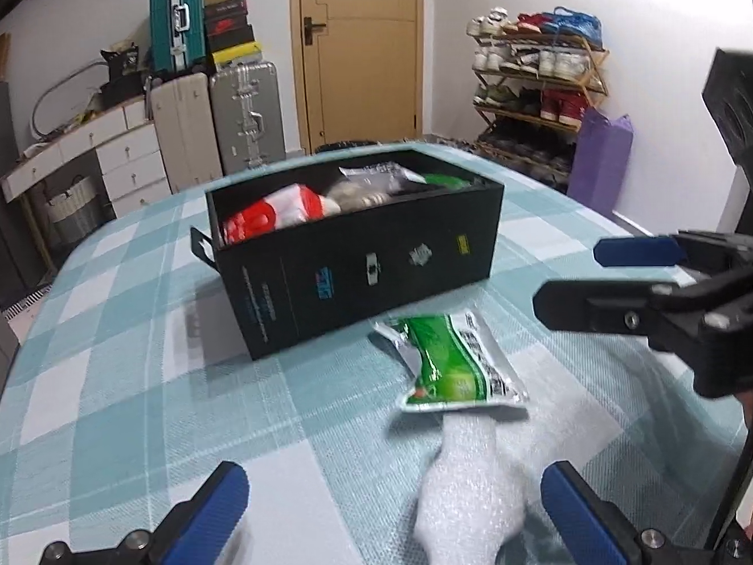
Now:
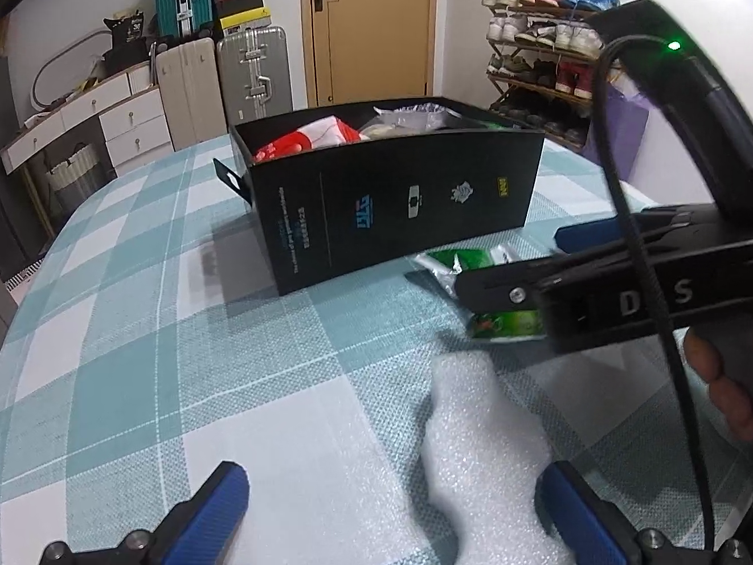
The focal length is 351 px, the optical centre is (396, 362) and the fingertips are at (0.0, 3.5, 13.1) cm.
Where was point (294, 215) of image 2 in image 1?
[259, 292]
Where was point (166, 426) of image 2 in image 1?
[155, 480]
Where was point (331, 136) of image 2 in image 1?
[294, 209]
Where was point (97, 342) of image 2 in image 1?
[93, 395]
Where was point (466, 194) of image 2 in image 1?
[425, 256]
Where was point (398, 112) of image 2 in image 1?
[363, 173]
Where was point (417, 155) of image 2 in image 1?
[373, 225]
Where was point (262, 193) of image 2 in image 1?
[228, 274]
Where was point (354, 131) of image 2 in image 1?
[317, 199]
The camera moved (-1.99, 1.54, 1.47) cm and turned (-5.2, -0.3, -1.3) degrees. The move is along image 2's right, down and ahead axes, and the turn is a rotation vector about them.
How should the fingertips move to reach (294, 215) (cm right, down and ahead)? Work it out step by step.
Match in image 1: (259, 292)
Lens distortion: too large to triangulate
Estimated depth ≈ 14.6 cm
Right of the camera ≈ -4.6 cm
Down from the camera ≈ -6.7 cm
Offset = (right, down, depth) - fingertips = (-4.6, -6.7, 14.6) - (0.0, 3.5, 13.1) = (-4.6, -10.2, 1.5) cm
Would the fingertips close on that exact spot? no
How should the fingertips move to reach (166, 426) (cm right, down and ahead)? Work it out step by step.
Match in image 1: (155, 480)
Lens distortion: too large to triangulate
Estimated depth ≈ 12.7 cm
Right of the camera ≈ -10.0 cm
Down from the camera ≈ 2.8 cm
Offset = (right, down, depth) - fingertips = (-10.0, 2.8, 12.7) - (0.0, 3.5, 13.1) = (-10.0, -0.7, -0.4) cm
Would the fingertips close on that exact spot? no
